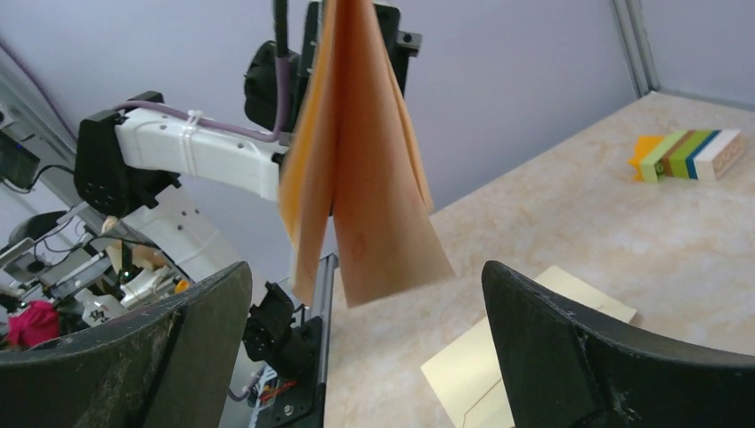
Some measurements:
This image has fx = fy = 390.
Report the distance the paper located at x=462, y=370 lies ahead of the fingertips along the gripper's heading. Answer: 73 mm
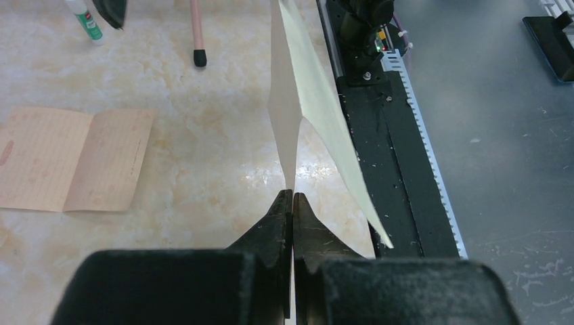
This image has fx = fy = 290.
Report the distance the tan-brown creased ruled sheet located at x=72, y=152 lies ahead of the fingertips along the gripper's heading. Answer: 178 mm
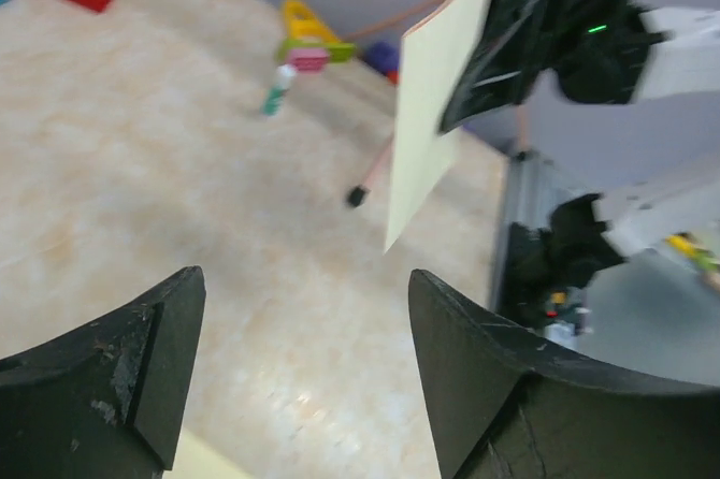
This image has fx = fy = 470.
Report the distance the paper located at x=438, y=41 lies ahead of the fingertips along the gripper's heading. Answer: 131 mm
